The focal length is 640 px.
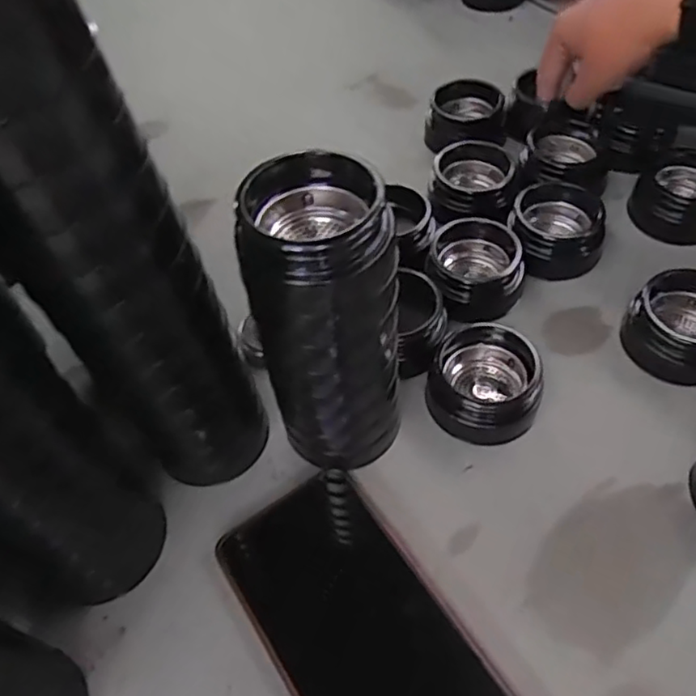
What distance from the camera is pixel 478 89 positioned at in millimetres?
512

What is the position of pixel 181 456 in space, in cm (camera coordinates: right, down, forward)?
(-8.6, 5.6, 33.2)

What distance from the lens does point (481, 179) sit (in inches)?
18.76

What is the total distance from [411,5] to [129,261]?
1.813 ft

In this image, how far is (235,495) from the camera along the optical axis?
1.139 ft

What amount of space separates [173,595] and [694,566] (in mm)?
253

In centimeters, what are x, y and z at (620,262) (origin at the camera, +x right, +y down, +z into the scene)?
(18.4, -5.8, 43.6)

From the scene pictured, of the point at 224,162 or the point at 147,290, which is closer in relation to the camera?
the point at 147,290

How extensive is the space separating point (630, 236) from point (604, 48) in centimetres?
12.4

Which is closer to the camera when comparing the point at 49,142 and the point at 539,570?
the point at 49,142

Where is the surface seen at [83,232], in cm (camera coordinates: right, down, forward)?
(-8.9, -3.9, 21.6)

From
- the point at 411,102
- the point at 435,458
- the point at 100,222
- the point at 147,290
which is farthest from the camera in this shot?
the point at 411,102

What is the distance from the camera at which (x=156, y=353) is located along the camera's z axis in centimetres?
27.0

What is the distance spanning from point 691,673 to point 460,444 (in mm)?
146

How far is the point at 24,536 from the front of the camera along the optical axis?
0.26 metres

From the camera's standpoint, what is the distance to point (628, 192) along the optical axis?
475 millimetres

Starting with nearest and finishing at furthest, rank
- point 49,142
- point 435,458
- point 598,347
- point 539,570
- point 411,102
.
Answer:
point 49,142, point 539,570, point 435,458, point 598,347, point 411,102

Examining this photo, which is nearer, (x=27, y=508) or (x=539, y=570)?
(x=27, y=508)

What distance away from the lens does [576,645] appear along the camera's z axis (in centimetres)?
29.1

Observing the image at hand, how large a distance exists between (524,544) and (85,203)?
253mm

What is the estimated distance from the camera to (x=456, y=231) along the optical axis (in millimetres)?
422

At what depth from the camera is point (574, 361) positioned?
38.7 cm

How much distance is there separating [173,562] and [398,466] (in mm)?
126
